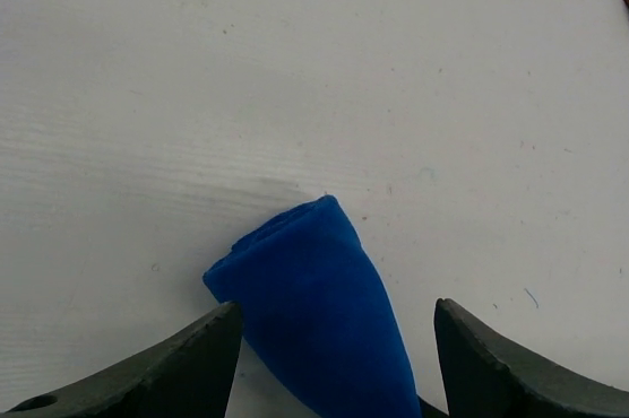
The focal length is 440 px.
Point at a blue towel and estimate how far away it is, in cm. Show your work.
Pixel: (319, 323)
Opposite edges: (295, 395), (395, 323)
Size in the image = sqrt((395 - 295)**2 + (395 - 323)**2) = 123 px
Physical size ~ 6.3 cm
Distance = focal length * physical size / size in the image = 440 * 6.3 / 123 = 22.5 cm
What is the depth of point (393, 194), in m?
0.315
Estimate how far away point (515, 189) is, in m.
0.375
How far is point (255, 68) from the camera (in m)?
0.268
